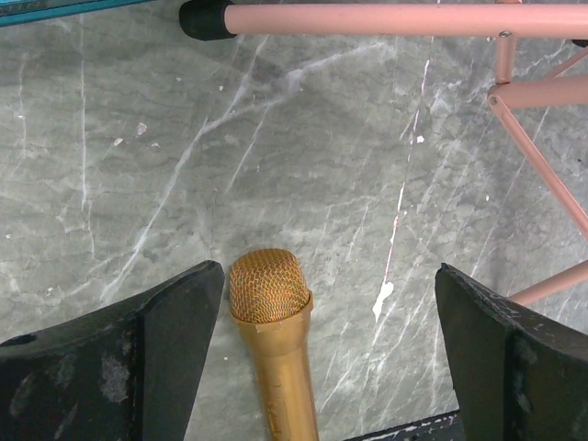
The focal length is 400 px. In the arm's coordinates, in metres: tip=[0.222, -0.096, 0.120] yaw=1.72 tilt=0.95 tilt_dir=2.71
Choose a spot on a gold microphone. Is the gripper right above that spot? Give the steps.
Gold microphone: pixel (270, 293)
Going straight down, the gripper lands at: (220, 230)
Error right in the image ≈ 0.011 m
Error up in the image ≈ -0.030 m
Image right, in the arm's axes = (cos(yaw), sin(yaw)) = (cos(1.72), sin(1.72)) = (-0.149, 0.989)
Image up, in the arm's axes = (-sin(yaw), cos(yaw)) = (-0.989, -0.149)
Move = error right × image right + error up × image up = 0.011 × (-0.149, 0.989) + (-0.030) × (-0.989, -0.149) = (0.028, 0.015) m
Target = tip + move = (0.222, -0.096) + (0.028, 0.015) = (0.250, -0.081) m
Distance to move = √(0.028² + 0.015²) = 0.032 m
Lined up (within 0.02 m)? 0.032 ≥ 0.02, so no
